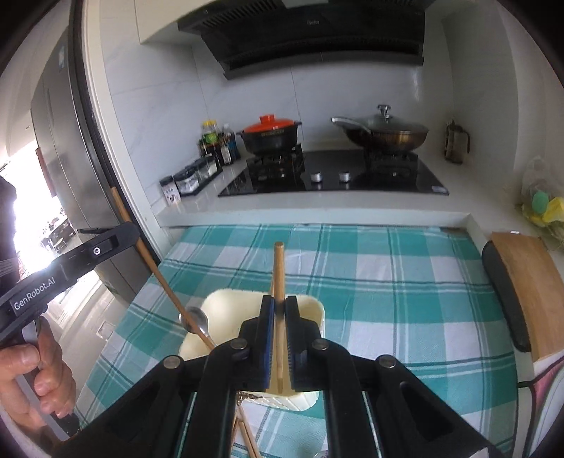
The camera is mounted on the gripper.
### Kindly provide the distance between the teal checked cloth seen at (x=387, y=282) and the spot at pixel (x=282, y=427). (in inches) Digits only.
12.9

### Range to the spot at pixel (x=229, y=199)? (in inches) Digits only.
27.1

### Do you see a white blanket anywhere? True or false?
false

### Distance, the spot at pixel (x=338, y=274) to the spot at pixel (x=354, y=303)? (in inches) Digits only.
3.1

